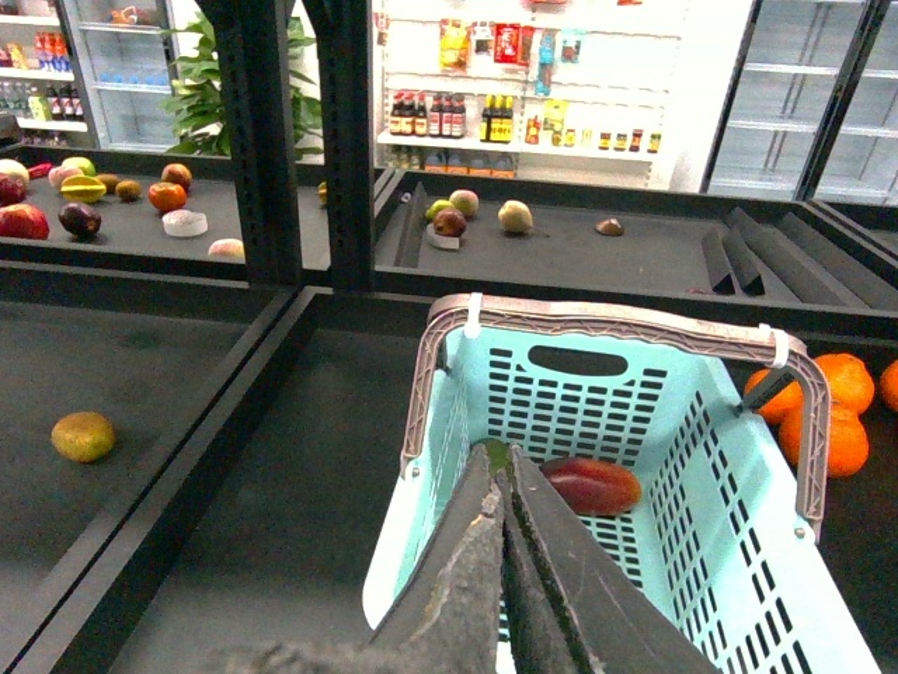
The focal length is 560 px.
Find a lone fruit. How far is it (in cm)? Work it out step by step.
Pixel: (83, 437)
Edge pixels: (71, 412), (95, 459)
Size in pixels = √((95 - 71)² + (459 - 412)²) = 53 px
True size ≈ 6.7 cm
Depth = focal length · true size / size in pixels = 560 · 6.7 / 53 = 70.8 cm
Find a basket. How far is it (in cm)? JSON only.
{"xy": [758, 563], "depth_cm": 41.3}
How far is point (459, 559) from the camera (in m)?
0.07
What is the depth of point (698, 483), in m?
0.54
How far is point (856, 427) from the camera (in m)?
0.71
